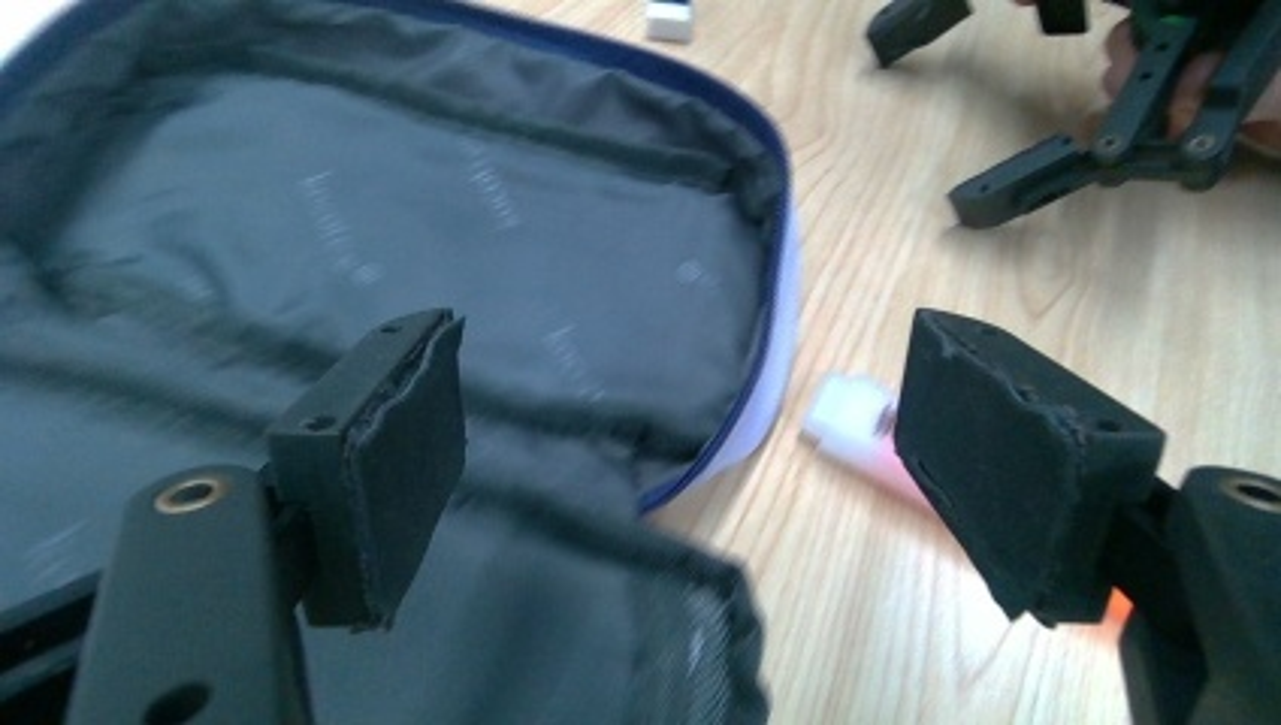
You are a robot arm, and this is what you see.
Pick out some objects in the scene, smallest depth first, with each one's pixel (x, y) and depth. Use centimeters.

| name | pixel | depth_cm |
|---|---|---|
| pink marker | [850, 418] | 18.1 |
| dark gray fabric bag | [206, 203] | 19.4 |

